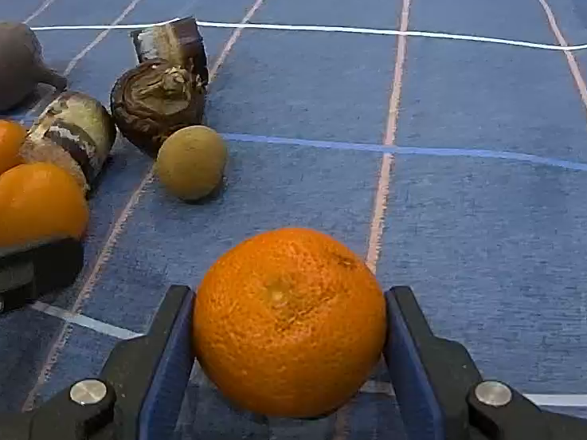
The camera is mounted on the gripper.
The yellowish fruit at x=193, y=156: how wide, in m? 0.026
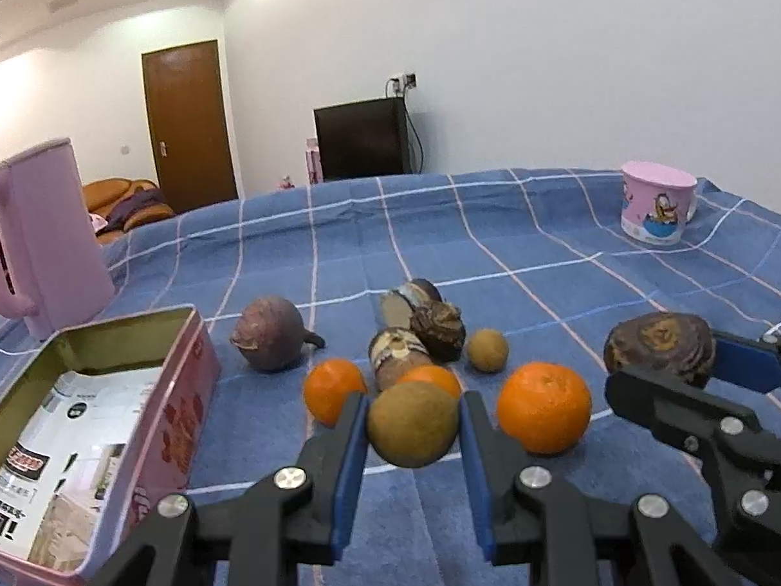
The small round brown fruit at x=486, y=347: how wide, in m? 0.025
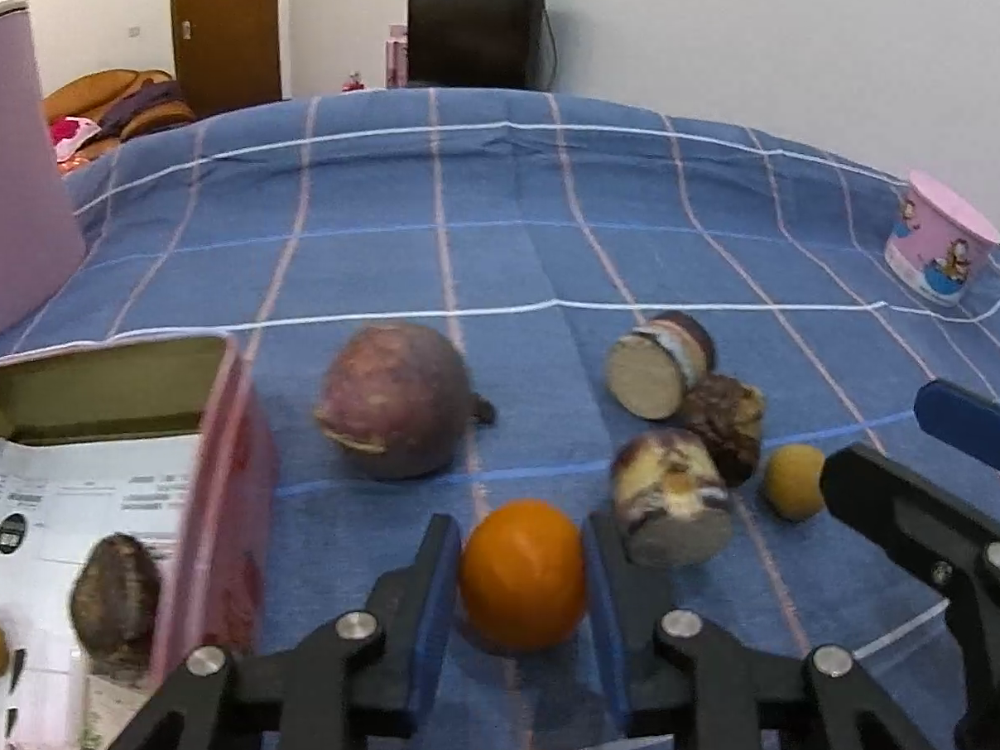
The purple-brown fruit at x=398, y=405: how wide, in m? 0.045
